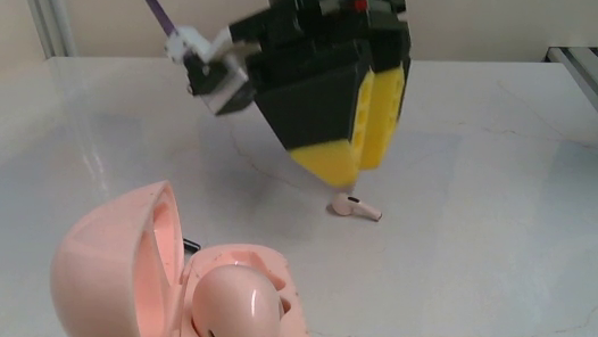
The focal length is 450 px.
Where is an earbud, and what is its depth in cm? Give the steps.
Pixel: (238, 305)
Opposite edges: (192, 315), (280, 315)
Apparent size = 280 − 192 = 88 px
Real size ≈ 1.3 cm
Depth = focal length × real size ÷ apparent size = 450 × 1.3 ÷ 88 = 6.6 cm
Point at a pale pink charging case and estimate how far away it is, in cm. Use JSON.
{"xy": [124, 286], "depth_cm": 6.1}
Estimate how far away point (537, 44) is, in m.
0.547
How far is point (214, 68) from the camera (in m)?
0.279
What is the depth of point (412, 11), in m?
0.570
